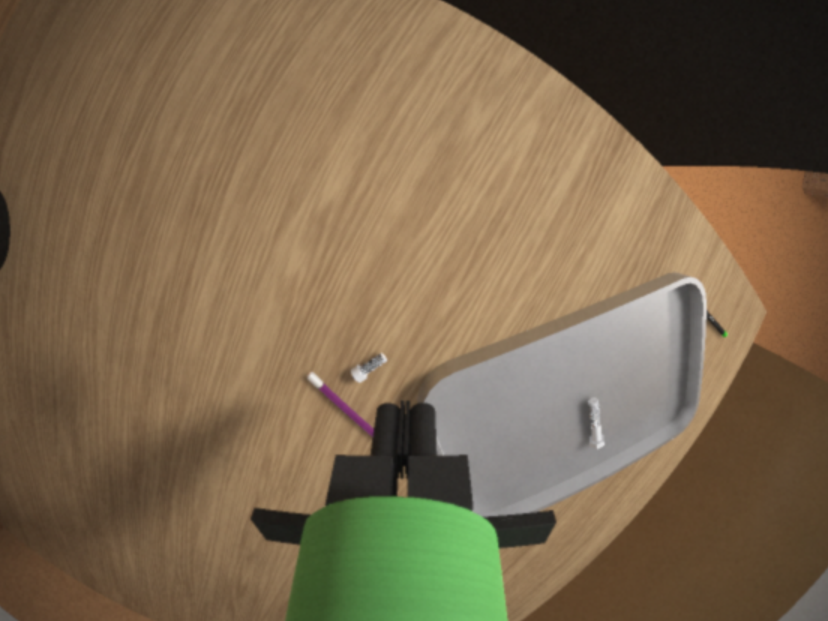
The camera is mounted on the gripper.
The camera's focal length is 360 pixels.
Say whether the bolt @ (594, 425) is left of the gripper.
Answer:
no
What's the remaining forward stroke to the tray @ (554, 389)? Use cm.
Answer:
11.7 centimetres
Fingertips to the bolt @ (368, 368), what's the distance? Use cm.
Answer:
10.9 centimetres
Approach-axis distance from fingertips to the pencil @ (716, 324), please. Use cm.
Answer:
15.8 centimetres
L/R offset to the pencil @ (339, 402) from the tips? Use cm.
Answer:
left by 5.9 centimetres
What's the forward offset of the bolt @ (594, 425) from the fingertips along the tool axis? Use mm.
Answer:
105 millimetres
